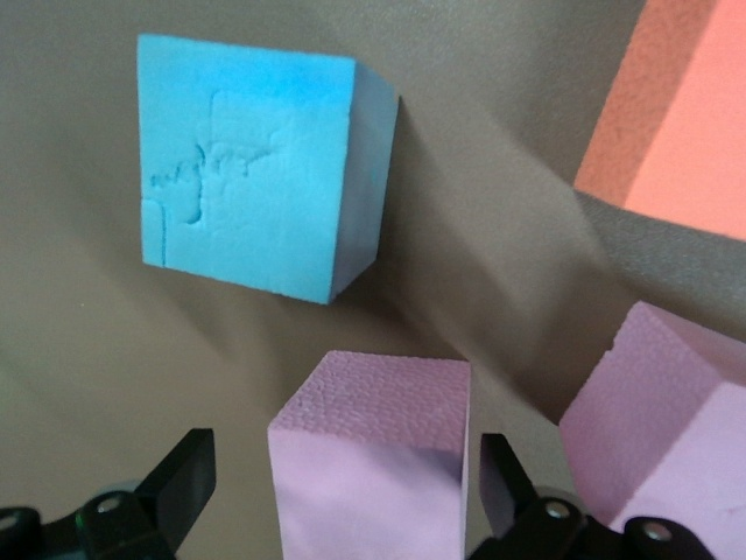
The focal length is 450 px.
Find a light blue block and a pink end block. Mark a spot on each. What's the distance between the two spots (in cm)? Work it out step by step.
Light blue block: pixel (265, 145), depth ≈ 11.4 cm
Pink end block: pixel (368, 438), depth ≈ 13.0 cm
Difference in the image plane ≈ 8.4 cm
Depth difference = 13.0 - 11.4 = 1.6 cm
Total distance = √(difference in the image plane² + depth difference²) = √(8.4² + 1.6²) = 8.6 cm
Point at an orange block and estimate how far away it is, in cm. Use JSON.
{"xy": [664, 158], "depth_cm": 9.3}
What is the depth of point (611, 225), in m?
0.153
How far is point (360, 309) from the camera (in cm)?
18.4
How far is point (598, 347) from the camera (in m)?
0.166
